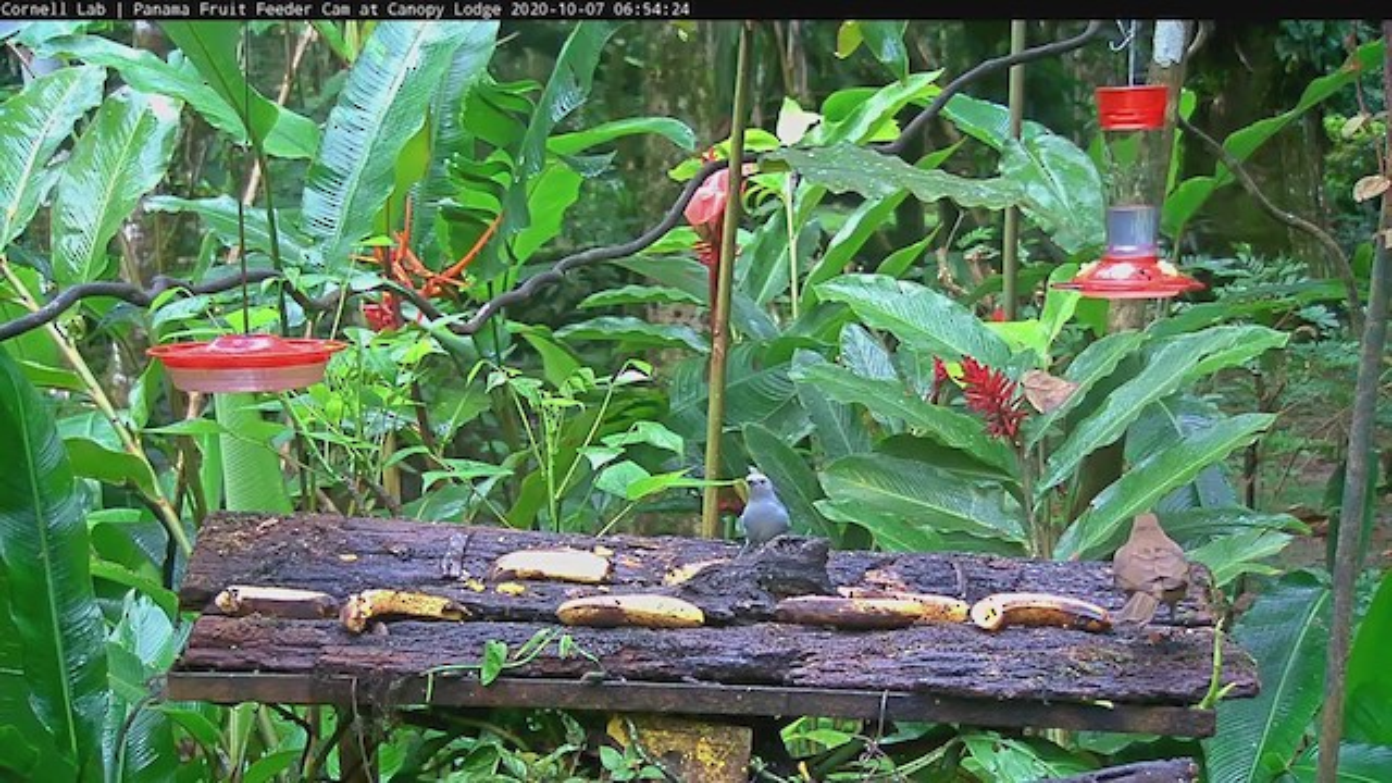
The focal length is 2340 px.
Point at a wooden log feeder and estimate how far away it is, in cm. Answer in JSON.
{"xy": [699, 644], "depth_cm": 259.1}
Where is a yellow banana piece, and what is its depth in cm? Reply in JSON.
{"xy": [631, 612], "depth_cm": 264.6}
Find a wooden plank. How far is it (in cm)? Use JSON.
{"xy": [760, 660], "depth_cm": 256.6}
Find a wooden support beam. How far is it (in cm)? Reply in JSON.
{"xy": [699, 699], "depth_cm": 254.0}
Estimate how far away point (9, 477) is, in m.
3.120
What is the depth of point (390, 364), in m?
3.349
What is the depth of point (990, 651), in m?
2.616
